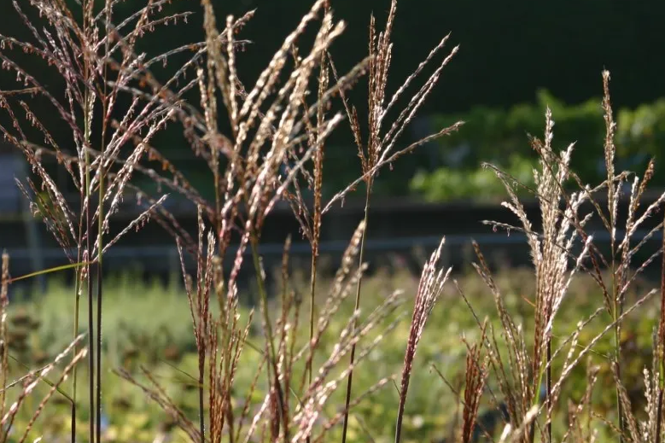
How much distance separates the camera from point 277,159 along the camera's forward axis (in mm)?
740

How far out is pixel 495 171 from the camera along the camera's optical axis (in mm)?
1158

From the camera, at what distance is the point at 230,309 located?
33.9 inches

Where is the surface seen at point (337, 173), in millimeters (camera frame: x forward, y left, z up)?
(15362, -70, 633)

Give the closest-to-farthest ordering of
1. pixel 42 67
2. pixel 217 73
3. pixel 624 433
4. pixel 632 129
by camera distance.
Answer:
pixel 217 73, pixel 624 433, pixel 632 129, pixel 42 67

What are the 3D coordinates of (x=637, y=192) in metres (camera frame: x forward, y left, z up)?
(1.08, -0.29, 0.03)

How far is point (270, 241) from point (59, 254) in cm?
183

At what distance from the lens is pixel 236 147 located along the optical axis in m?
0.72

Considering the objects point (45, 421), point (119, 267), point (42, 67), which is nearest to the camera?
point (45, 421)

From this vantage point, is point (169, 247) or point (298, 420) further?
point (169, 247)

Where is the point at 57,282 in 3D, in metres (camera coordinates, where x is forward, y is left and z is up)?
(9.06, 2.13, -0.48)

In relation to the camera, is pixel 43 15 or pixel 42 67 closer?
pixel 43 15

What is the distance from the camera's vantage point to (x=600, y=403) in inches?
172

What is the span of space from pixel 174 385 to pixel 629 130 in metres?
7.98

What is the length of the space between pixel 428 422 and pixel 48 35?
356 centimetres

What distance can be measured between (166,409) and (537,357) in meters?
0.40

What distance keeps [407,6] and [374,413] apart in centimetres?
1516

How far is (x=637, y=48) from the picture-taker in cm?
1928

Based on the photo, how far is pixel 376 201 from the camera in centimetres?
1093

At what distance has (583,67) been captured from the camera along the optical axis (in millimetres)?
19349

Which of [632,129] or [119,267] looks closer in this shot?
[119,267]

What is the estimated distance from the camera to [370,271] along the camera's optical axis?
975 cm

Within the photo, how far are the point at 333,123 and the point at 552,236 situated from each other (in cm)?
34
